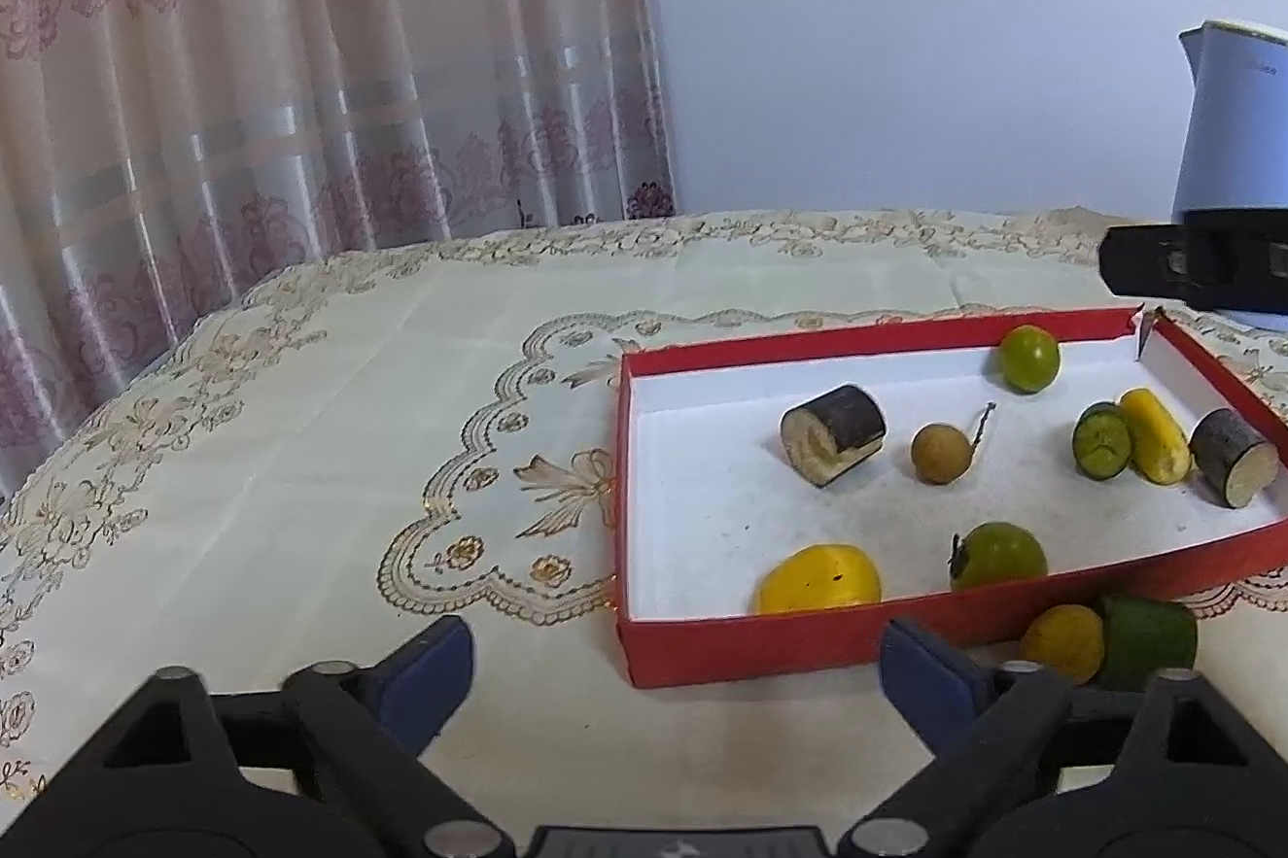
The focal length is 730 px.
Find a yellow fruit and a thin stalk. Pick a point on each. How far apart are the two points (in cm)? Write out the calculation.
Yellow fruit: at (818, 579), depth ≈ 24.1 cm
Thin stalk: at (981, 426), depth ≈ 32.8 cm
Gap in the image plane ≈ 11.2 cm
Depth gap = 32.8 − 24.1 = 8.7 cm
Total distance = √(gap in the image plane² + depth gap²) = √(11.2² + 8.7²) = 14.2 cm
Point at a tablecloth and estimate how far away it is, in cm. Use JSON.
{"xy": [295, 485], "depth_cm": 36.6}
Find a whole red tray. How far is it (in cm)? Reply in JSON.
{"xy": [752, 653], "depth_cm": 22.8}
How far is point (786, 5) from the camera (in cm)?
111.1
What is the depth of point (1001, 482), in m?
0.310
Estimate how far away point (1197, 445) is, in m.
0.285
